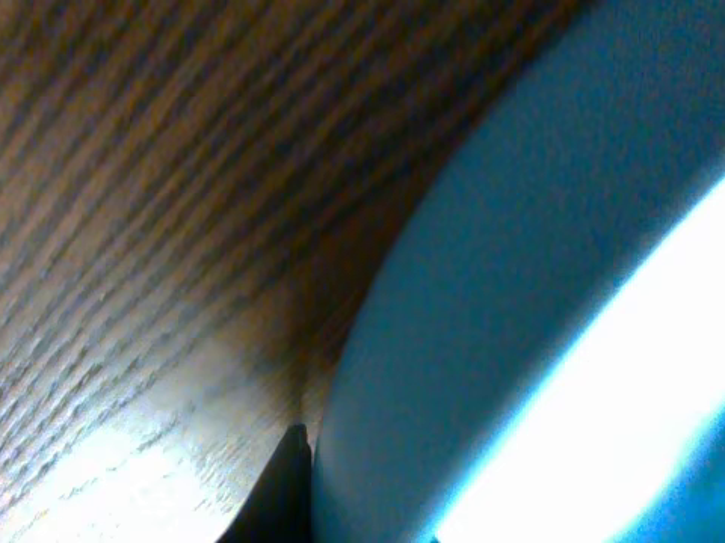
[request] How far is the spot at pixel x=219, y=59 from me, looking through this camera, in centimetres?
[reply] 6.0 cm
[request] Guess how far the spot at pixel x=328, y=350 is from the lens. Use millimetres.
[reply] 91 mm
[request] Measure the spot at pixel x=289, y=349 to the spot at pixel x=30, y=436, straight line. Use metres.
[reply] 0.045 m
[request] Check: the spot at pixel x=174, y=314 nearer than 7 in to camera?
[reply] yep
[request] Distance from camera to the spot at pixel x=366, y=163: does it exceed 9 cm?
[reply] nope
